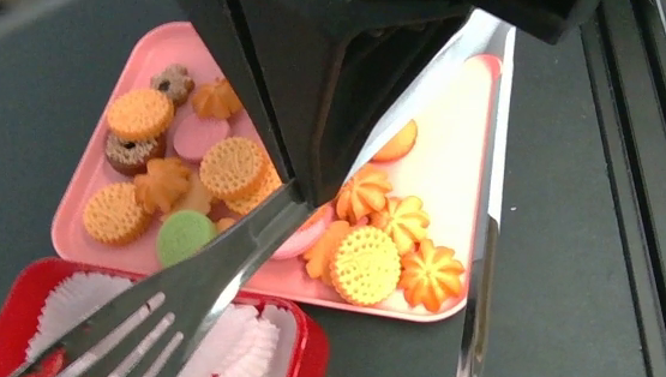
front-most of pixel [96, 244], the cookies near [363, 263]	cookies near [363, 263]
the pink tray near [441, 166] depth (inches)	14
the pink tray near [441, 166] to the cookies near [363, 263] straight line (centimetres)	10
